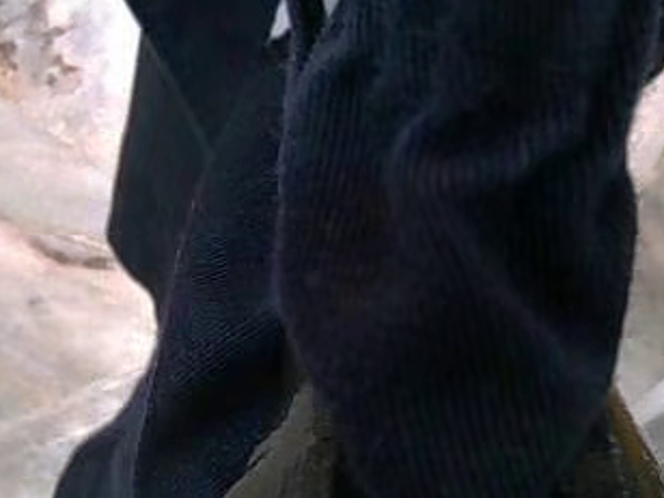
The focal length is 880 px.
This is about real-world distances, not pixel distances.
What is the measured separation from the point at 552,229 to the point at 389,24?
0.065 feet

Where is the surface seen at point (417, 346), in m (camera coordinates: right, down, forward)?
(0.006, 0.007, 0.060)

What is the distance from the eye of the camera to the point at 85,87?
106.2cm

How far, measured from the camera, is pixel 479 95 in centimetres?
6.2

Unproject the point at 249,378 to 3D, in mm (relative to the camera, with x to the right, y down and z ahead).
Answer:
(-10, 15, 104)

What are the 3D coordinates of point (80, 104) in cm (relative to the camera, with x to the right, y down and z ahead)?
(-29.3, -16.9, 104.4)

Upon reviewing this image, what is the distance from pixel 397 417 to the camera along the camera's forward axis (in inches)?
2.36

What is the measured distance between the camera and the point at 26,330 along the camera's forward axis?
0.859 m

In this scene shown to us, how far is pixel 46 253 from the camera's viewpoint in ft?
2.999

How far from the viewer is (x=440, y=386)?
6.0cm

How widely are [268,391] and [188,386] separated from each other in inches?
0.47

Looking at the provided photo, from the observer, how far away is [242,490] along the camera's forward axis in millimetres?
68

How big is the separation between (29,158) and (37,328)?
219mm

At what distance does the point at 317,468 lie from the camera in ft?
0.203

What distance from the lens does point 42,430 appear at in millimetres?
804
